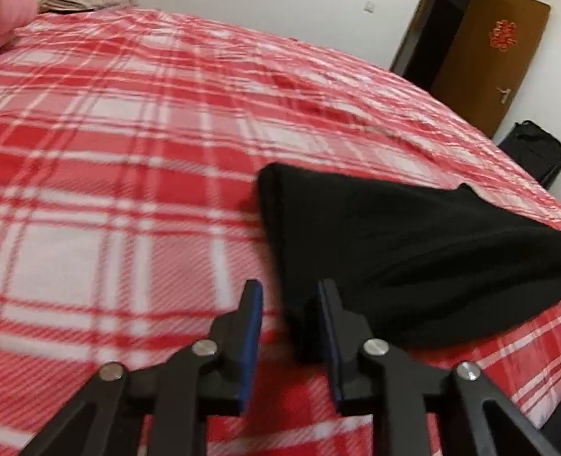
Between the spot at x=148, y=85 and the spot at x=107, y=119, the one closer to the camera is the spot at x=107, y=119.
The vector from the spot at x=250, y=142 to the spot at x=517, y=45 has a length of three thousand one hundred sixty millimetres.
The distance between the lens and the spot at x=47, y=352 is ninety-one millimetres.
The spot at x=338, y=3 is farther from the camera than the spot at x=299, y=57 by one thousand one hundred twenty-seven millimetres.
